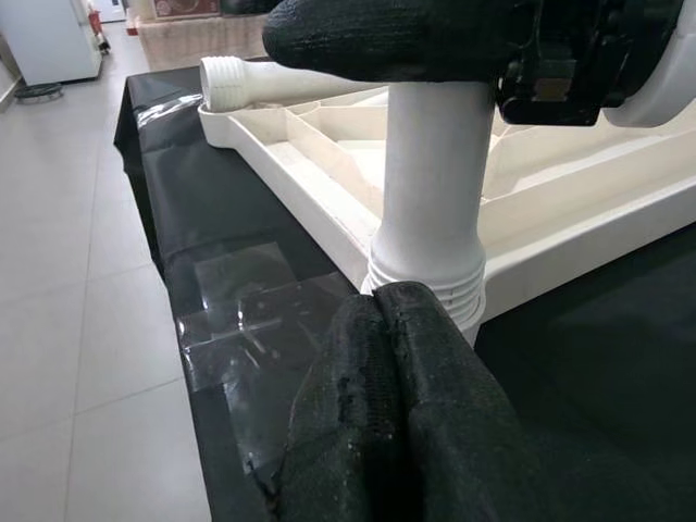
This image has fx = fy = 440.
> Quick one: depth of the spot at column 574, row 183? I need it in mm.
~260 mm.
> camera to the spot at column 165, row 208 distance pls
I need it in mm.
~343 mm.
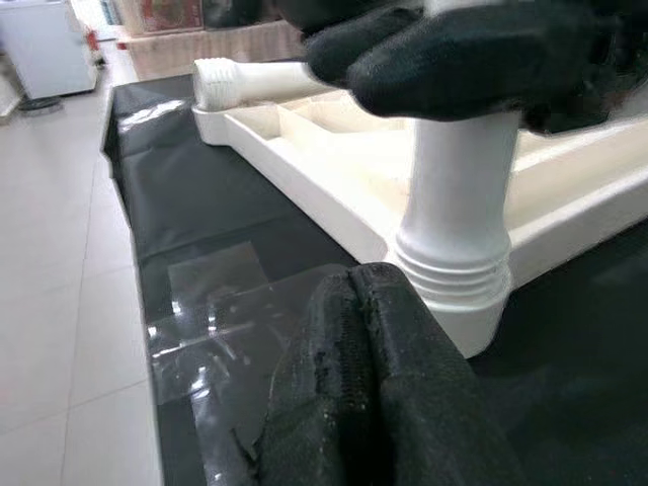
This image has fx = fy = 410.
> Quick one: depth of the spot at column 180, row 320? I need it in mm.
~222 mm.
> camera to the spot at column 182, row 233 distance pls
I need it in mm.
~290 mm.
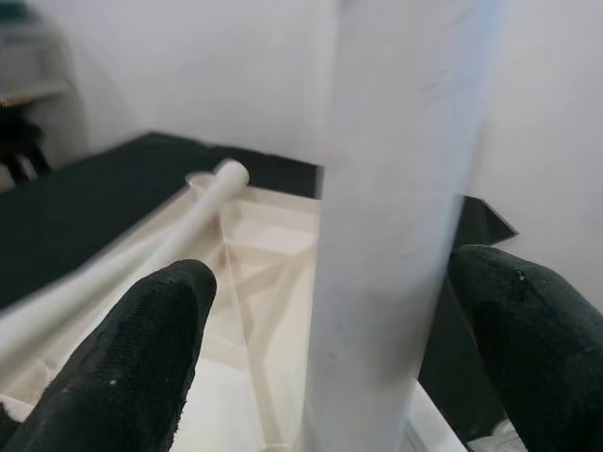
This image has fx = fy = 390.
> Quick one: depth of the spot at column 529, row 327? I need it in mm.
~69 mm.
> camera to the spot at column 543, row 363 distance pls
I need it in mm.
~65 mm.
